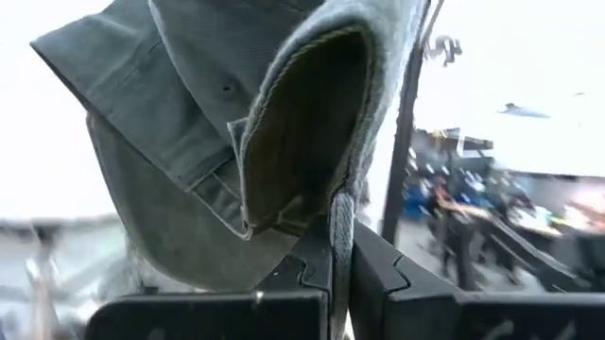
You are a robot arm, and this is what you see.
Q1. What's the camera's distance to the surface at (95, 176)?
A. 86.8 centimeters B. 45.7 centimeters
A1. B.

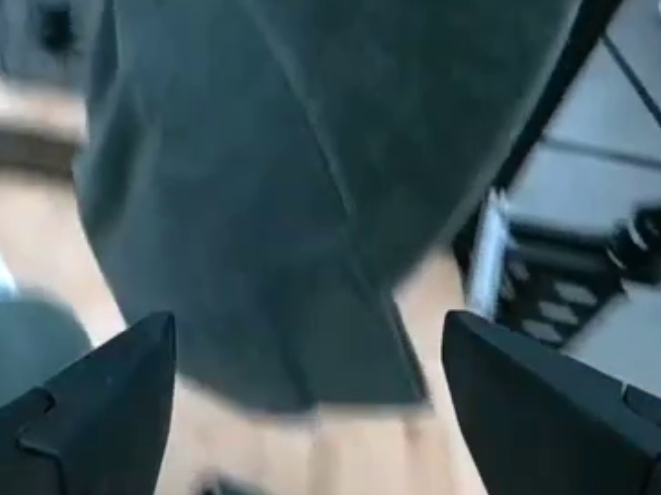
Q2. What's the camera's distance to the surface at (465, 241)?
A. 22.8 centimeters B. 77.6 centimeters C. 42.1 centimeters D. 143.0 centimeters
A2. B.

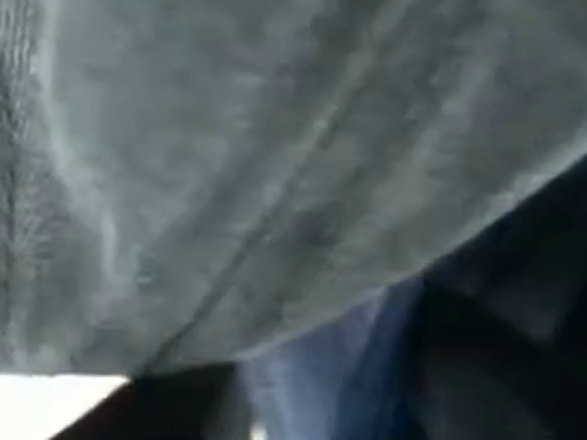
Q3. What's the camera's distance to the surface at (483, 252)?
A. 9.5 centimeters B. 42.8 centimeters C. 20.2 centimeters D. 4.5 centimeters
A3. A.

